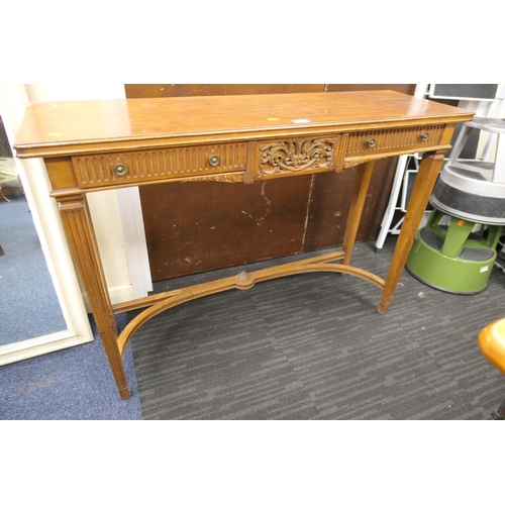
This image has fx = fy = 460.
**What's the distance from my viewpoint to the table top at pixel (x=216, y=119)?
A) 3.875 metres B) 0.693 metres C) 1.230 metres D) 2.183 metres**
C

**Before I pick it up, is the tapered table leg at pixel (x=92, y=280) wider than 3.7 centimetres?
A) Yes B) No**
A

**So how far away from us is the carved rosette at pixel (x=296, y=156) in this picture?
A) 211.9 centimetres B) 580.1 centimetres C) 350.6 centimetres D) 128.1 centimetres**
D

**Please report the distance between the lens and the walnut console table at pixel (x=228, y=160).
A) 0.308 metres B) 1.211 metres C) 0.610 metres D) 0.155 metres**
B

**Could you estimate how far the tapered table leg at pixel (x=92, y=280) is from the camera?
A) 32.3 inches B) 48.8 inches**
B

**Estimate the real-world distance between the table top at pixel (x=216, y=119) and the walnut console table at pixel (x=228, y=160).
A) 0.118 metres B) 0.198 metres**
A

